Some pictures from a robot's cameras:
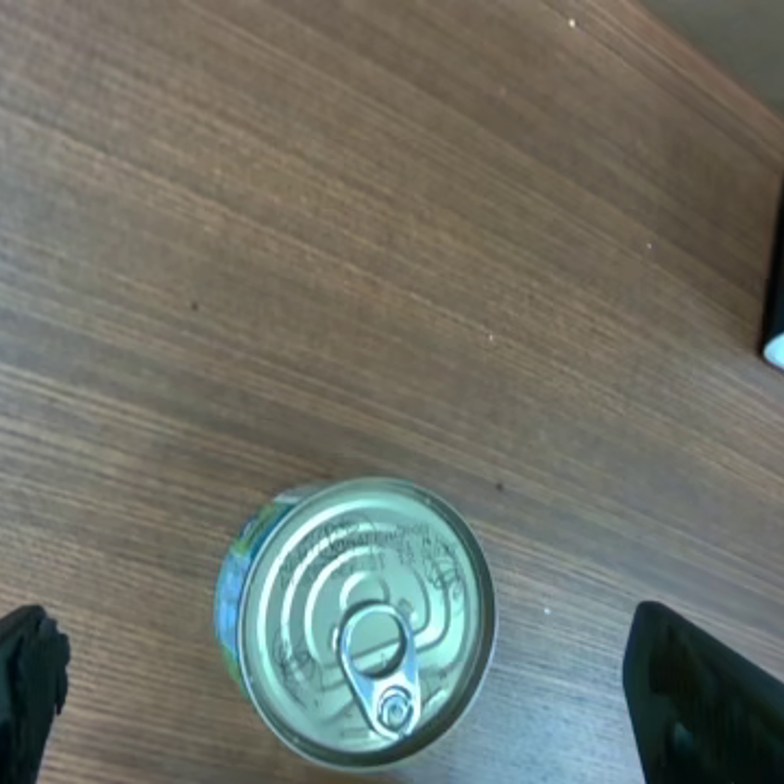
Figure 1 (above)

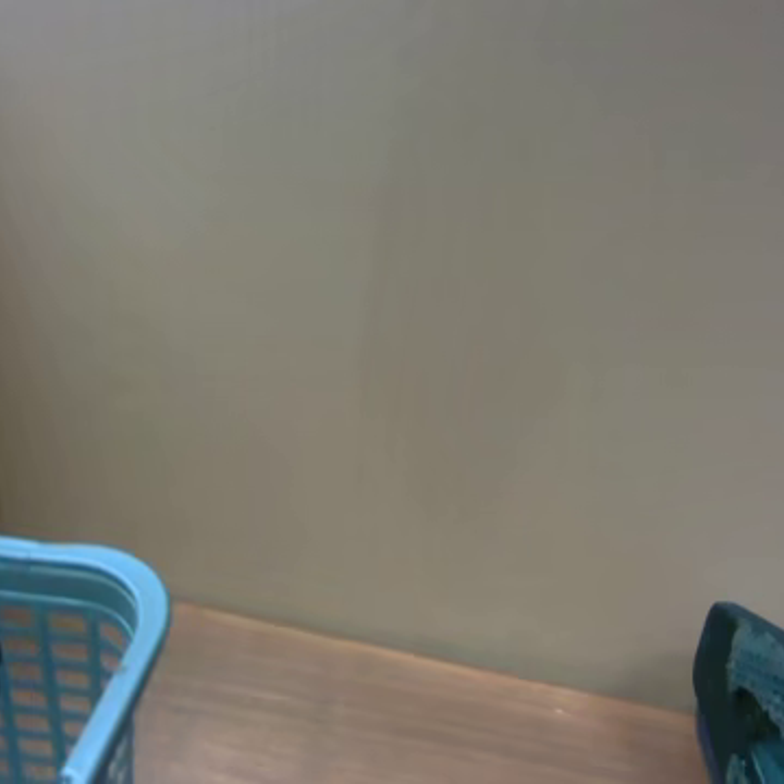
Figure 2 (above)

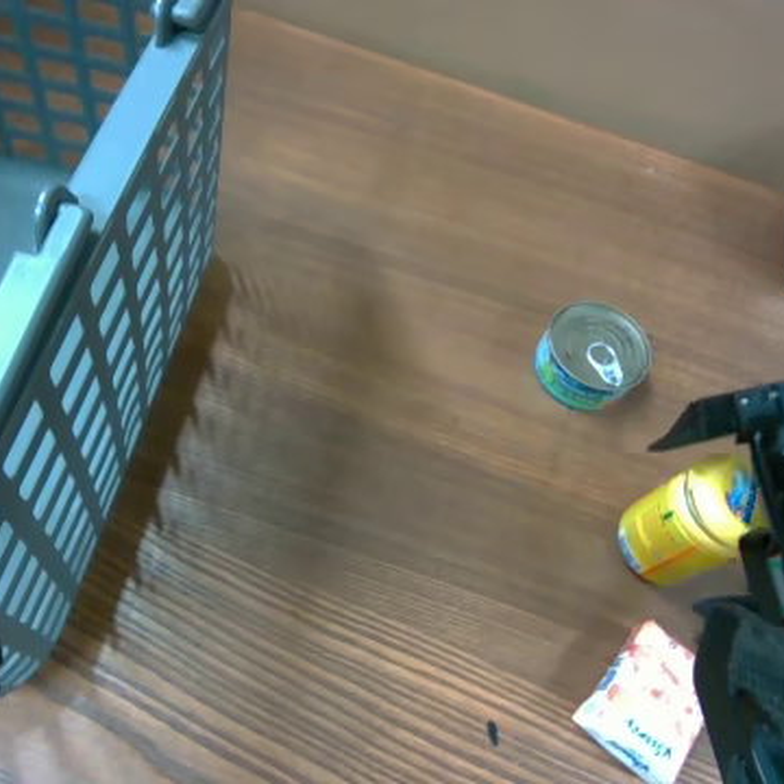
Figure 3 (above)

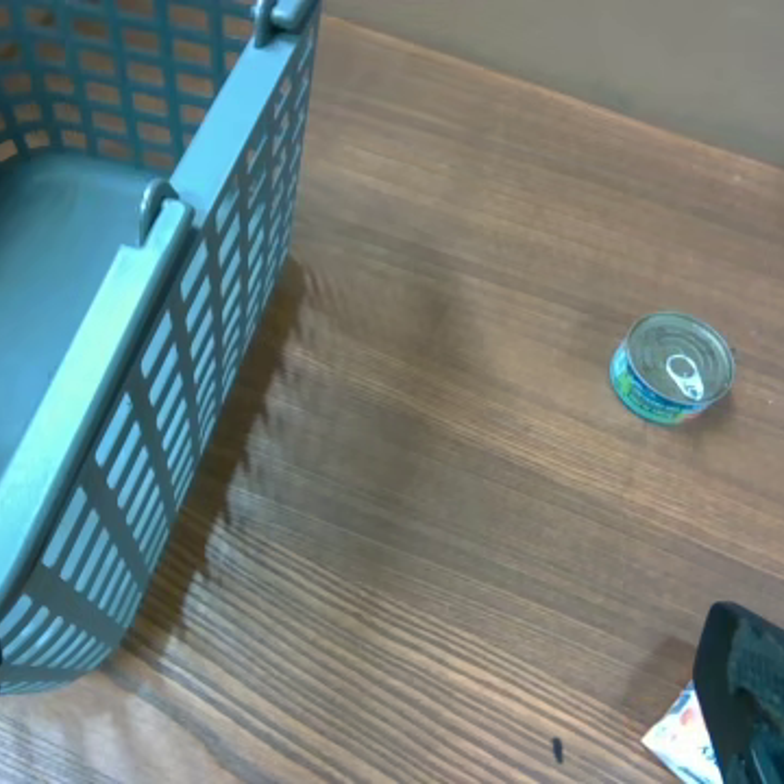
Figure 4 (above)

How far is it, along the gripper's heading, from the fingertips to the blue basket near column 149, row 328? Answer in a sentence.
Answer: The blue basket near column 149, row 328 is 104 mm ahead.
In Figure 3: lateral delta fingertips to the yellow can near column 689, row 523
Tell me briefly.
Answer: Estimate: 192 mm right.
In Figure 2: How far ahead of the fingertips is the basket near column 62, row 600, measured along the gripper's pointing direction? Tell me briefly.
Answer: 269 mm more.
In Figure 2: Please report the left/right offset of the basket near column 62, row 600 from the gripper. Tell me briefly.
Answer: Looks like 178 mm left.
